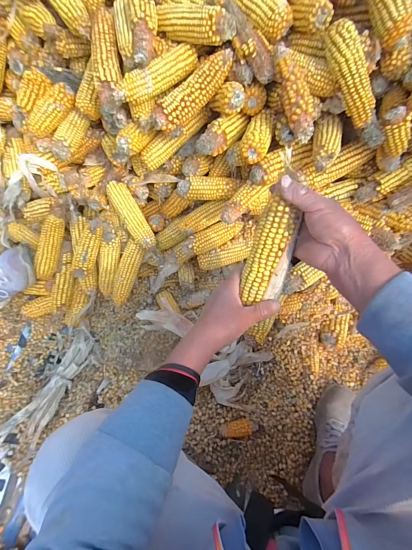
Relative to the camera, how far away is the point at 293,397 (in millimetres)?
643

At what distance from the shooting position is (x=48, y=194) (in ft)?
2.31

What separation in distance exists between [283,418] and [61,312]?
58.7 cm

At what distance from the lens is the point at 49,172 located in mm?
671

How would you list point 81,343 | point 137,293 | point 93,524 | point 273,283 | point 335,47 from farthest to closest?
point 137,293
point 81,343
point 335,47
point 273,283
point 93,524

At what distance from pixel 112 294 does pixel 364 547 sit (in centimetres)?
61.9

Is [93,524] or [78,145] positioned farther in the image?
[78,145]

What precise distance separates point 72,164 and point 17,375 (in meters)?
0.55

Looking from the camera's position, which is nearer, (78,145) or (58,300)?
(78,145)

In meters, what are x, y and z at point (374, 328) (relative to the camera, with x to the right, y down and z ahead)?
(0.164, 0.052, 0.271)

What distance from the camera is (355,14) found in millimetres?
483

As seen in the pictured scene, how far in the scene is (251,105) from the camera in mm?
520

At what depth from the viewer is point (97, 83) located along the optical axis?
50.2cm

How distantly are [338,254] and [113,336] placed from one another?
571mm

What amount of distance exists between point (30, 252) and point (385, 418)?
2.590 ft

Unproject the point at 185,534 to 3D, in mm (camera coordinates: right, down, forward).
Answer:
(-24, 297, 319)

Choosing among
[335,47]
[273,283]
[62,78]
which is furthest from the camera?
[62,78]

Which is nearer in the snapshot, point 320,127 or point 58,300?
point 320,127

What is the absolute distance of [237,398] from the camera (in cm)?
63.3

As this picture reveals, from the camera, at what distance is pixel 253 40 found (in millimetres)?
458

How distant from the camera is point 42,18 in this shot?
52.8 cm

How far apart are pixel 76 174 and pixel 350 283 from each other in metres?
0.68

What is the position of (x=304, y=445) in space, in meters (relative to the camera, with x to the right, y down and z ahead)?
(0.210, 0.363, 0.594)
